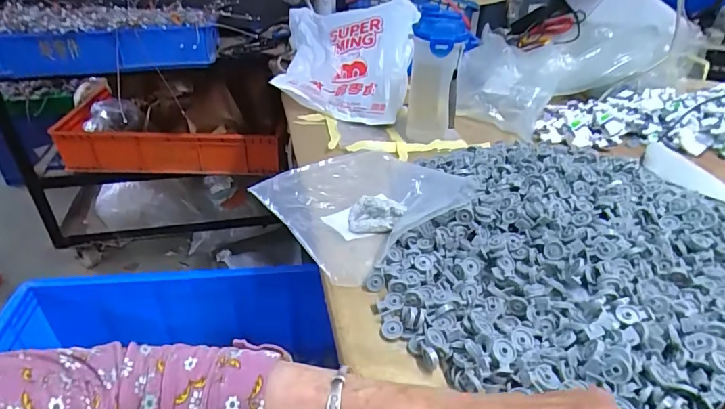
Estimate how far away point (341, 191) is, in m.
0.538
